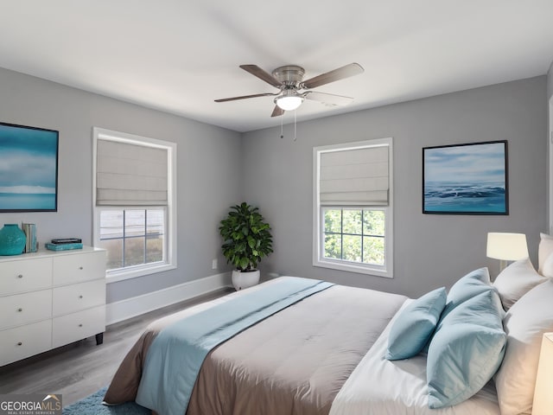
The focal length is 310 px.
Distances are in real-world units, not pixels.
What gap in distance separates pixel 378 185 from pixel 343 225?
748 millimetres

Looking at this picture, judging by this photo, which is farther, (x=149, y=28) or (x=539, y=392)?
(x=149, y=28)

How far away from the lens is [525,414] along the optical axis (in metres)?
1.09

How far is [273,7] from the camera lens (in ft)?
6.32

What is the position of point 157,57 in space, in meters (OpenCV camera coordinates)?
(-0.98, -1.24, 2.55)

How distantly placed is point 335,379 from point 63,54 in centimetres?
307

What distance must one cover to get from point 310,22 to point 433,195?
7.71 feet

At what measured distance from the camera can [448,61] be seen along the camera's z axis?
2.64m

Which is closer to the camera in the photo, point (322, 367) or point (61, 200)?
point (322, 367)

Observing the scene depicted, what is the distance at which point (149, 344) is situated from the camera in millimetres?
1917

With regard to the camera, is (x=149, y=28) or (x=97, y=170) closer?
(x=149, y=28)

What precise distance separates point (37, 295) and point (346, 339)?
254 cm

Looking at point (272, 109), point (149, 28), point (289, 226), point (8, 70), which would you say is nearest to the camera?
point (149, 28)

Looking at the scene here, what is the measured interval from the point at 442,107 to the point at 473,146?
0.54 metres

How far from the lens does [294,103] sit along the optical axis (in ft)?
8.50

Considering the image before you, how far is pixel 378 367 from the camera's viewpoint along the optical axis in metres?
1.49

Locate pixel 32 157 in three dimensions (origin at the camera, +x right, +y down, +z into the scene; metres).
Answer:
(-2.31, -0.47, 2.92)

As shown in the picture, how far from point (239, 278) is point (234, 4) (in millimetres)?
3521

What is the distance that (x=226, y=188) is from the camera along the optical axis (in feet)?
16.4

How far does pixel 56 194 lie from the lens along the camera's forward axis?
10.1 feet

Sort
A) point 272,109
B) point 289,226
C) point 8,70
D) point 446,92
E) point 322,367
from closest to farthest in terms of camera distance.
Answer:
point 322,367 < point 8,70 < point 446,92 < point 272,109 < point 289,226

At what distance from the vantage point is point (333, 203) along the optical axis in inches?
168

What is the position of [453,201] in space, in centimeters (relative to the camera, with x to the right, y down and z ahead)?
(191, -7, 334)
